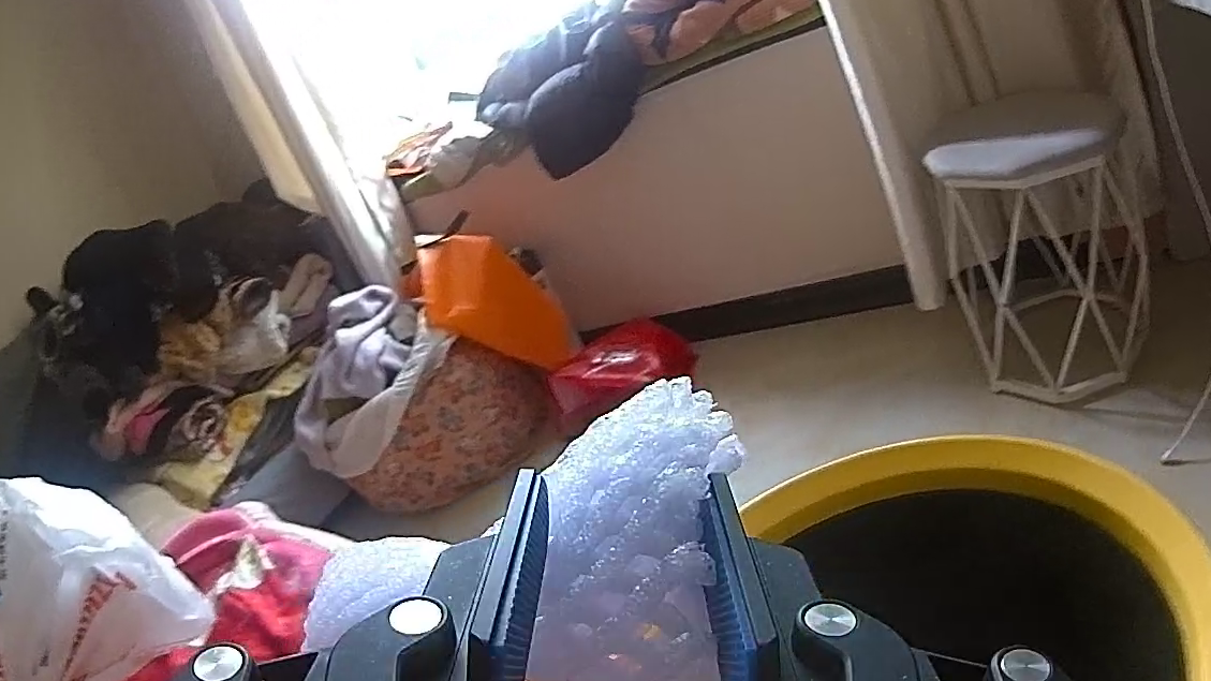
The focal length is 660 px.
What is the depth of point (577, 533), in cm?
11.1
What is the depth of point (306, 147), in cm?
165.0
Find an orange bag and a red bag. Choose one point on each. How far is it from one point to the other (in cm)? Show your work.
Orange bag: pixel (499, 293), depth: about 153.1 cm
Red bag: pixel (617, 357), depth: about 154.2 cm
Gap in the image plane: about 31.6 cm
Depth gap = 154.2 - 153.1 = 1.1 cm
Distance = sqrt(gap in the image plane^2 + depth gap^2) = sqrt(31.6^2 + 1.1^2) = 31.6 cm
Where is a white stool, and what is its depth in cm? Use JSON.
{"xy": [1028, 142], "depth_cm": 75.0}
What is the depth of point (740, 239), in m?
1.469
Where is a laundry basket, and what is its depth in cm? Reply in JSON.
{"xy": [445, 422], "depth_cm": 145.6}
